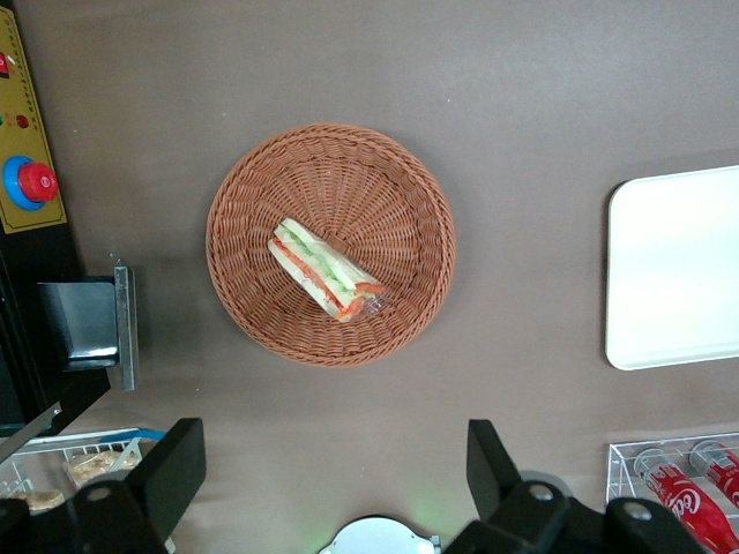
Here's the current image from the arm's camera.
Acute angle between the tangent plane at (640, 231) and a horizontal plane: 0 degrees
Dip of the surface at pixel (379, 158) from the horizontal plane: 62 degrees
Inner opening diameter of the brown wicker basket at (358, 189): 0.274 meters
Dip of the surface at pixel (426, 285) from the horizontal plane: 63 degrees
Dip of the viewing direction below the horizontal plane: 73 degrees
